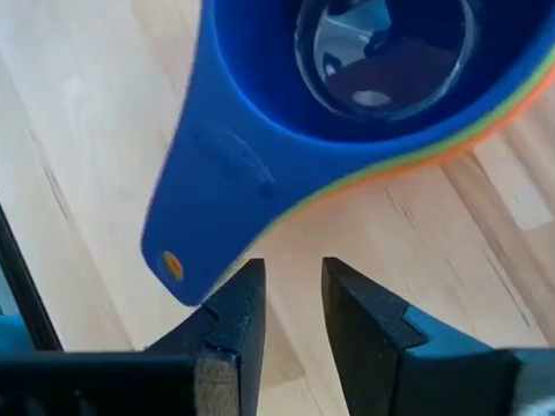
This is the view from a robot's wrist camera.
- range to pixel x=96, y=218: 19 centimeters
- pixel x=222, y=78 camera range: 8 centimeters
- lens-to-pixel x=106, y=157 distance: 18 centimeters
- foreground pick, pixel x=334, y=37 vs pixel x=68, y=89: Pixel x=334, y=37
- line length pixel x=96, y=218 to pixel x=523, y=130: 19 centimeters
